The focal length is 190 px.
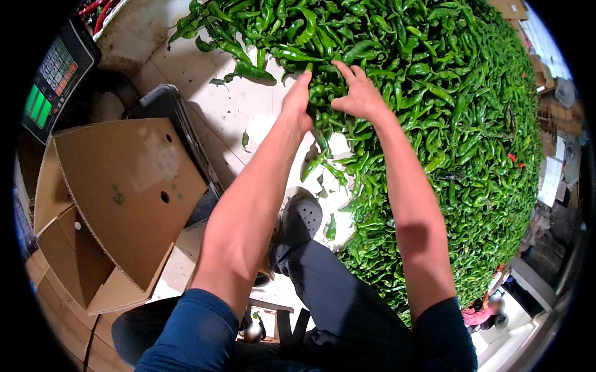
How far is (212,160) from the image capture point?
457 mm

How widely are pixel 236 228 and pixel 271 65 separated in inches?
15.52

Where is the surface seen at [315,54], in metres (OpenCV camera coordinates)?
(0.027, -0.324, 0.376)

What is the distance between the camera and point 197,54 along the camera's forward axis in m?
0.34

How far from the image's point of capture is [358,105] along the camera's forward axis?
0.999 ft

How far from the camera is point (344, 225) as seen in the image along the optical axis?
0.60 metres

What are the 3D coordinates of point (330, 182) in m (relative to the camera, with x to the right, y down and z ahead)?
(0.076, -0.017, 0.542)

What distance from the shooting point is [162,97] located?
0.29 m

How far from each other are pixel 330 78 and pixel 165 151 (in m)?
0.36

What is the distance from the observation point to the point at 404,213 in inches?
10.64

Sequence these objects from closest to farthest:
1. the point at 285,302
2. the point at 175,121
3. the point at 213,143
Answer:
the point at 175,121 < the point at 213,143 < the point at 285,302

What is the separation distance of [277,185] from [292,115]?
135 mm

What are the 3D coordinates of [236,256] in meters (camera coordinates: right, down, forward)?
(-0.082, 0.085, 0.213)

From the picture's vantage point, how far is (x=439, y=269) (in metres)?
0.20

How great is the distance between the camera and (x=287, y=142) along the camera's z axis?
0.31m

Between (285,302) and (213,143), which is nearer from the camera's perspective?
(213,143)

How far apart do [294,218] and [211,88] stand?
404mm

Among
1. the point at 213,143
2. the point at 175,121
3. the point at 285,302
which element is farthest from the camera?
the point at 285,302

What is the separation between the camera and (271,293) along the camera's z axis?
0.65 meters

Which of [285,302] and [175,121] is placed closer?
[175,121]

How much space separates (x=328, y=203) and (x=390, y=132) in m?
0.32

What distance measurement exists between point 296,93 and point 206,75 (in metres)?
0.25
